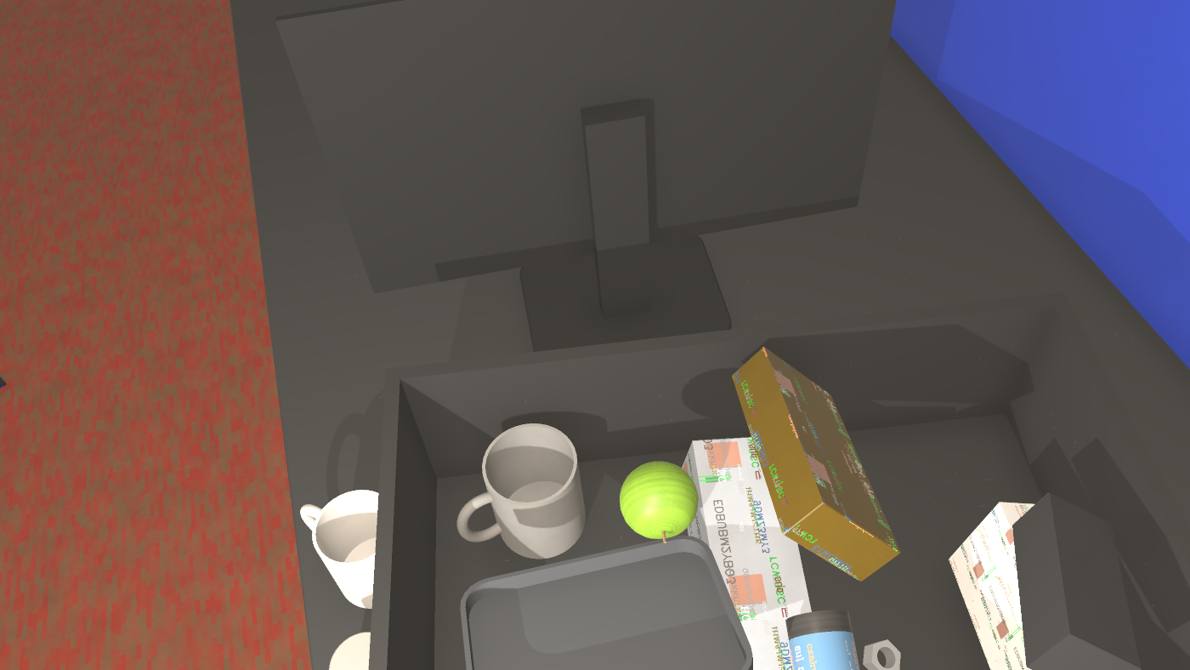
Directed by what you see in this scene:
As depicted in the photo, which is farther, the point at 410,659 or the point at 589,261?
the point at 589,261

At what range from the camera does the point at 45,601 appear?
5.817 ft

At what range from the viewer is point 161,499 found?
189.4cm

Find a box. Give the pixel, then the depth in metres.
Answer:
(813, 468), 0.724 metres

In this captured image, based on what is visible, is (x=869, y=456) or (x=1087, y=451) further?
(x=869, y=456)

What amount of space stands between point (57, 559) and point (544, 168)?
1.421 m

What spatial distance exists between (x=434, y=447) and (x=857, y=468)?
39.4 centimetres

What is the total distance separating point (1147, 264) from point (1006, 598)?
1.466 ft

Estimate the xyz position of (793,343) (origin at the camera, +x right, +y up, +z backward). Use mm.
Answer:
(175, -8, -864)

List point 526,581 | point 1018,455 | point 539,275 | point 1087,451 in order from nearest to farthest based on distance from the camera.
point 526,581, point 1087,451, point 1018,455, point 539,275

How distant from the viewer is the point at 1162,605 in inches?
29.08

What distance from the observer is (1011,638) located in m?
0.774

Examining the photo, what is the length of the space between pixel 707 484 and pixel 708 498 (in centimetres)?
1.3

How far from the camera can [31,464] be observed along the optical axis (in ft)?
6.452

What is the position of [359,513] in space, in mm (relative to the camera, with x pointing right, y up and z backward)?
(-218, -165, -905)

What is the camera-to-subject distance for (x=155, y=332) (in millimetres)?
2171

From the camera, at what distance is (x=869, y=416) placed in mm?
965

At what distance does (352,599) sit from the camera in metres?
0.893
